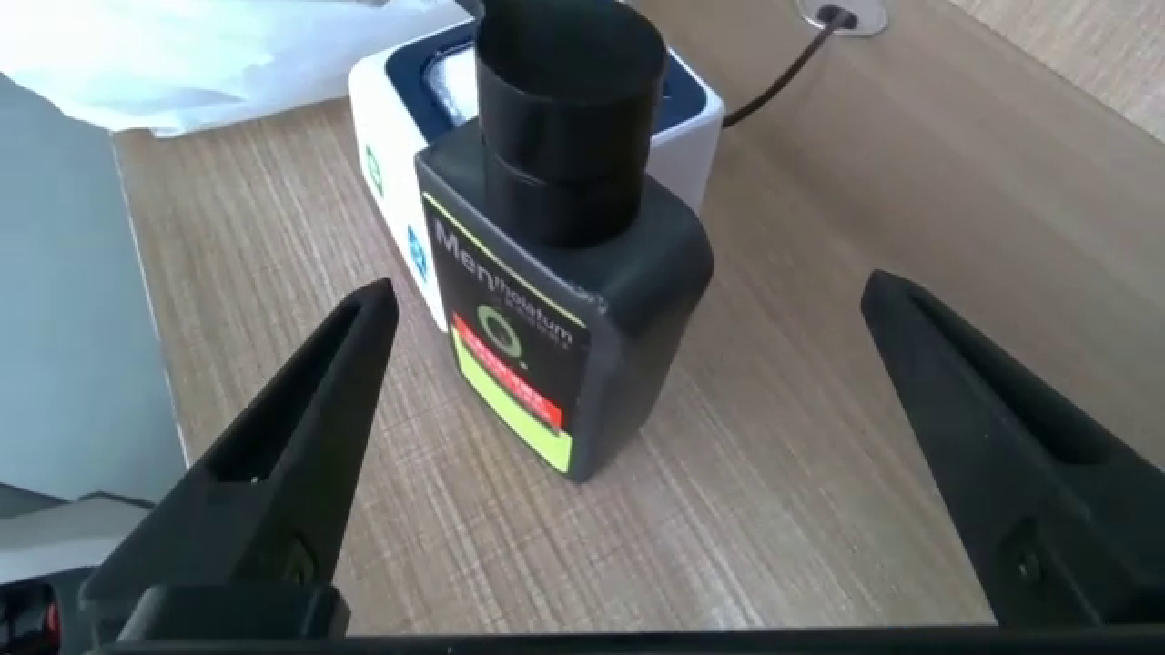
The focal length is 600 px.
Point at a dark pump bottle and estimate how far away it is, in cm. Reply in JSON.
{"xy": [572, 251], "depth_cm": 12.2}
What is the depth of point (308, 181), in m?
0.250
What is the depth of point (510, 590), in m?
0.174
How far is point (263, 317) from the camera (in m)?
0.214
